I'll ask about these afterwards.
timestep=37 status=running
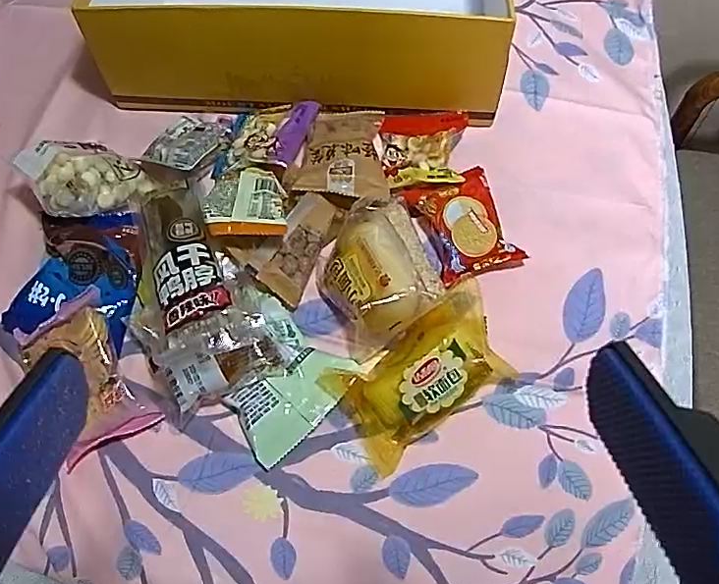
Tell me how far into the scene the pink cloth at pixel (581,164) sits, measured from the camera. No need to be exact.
452 mm
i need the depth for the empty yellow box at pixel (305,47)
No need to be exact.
395 mm
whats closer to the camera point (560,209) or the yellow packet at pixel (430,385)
The yellow packet at pixel (430,385)
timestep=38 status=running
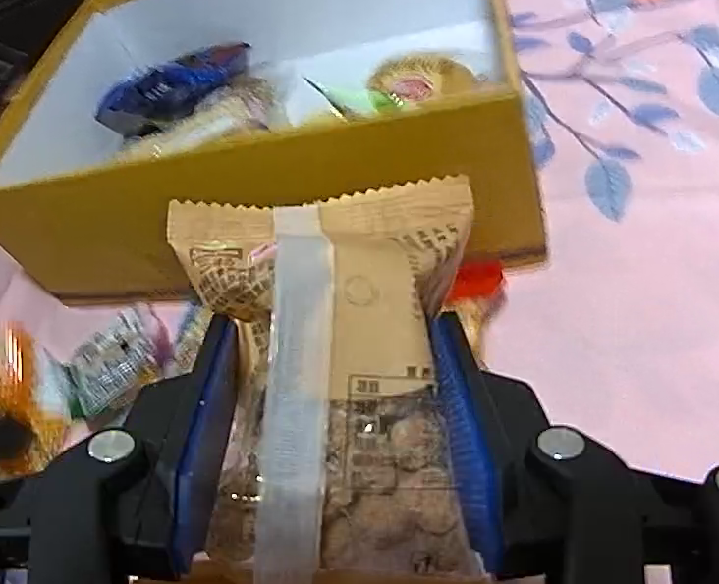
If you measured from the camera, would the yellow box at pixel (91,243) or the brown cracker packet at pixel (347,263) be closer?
The brown cracker packet
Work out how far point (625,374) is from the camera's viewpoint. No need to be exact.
257 mm
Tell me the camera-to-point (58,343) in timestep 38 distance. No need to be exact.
380 mm
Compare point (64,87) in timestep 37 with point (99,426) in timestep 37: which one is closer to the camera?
Point (99,426) in timestep 37
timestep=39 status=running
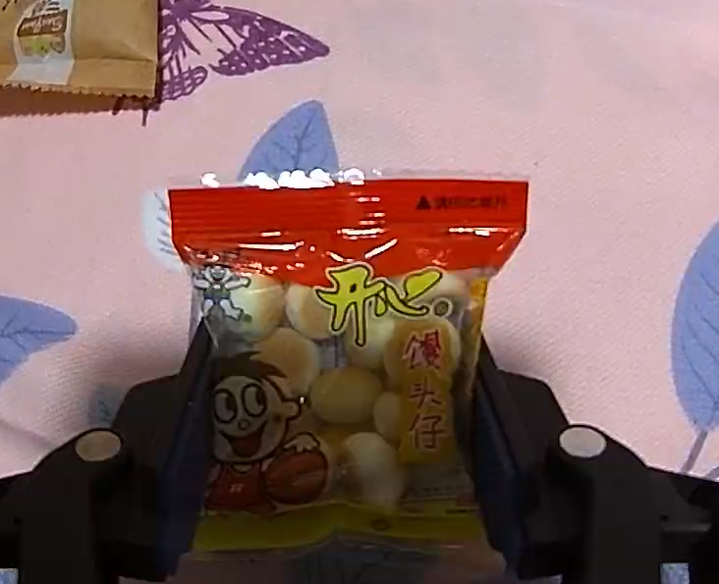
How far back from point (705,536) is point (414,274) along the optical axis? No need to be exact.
37 mm
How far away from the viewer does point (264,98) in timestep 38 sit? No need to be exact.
424 mm
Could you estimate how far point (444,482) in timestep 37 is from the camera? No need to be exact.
372 mm
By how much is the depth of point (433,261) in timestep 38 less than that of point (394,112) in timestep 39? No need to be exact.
28 mm
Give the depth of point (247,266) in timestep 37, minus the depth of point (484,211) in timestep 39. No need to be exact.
286 mm
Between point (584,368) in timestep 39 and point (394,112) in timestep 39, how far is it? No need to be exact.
78 mm
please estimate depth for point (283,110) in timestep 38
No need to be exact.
434 mm
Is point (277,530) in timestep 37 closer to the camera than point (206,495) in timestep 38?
No
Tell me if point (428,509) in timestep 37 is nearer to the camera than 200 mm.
No
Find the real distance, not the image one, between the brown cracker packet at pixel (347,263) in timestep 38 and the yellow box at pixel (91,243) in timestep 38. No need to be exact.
263 mm
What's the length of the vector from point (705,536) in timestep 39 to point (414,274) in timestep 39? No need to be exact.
67 mm
